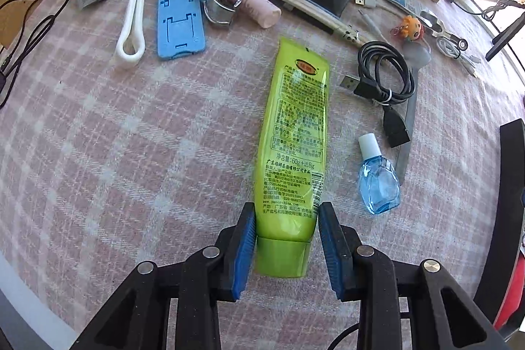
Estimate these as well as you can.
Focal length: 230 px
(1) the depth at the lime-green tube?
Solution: roughly 12 centimeters
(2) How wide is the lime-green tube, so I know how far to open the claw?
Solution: roughly 4 centimeters
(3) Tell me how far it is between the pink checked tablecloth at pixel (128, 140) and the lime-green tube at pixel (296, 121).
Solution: roughly 11 centimeters
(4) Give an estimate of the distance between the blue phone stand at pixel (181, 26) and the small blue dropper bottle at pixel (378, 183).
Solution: roughly 18 centimeters
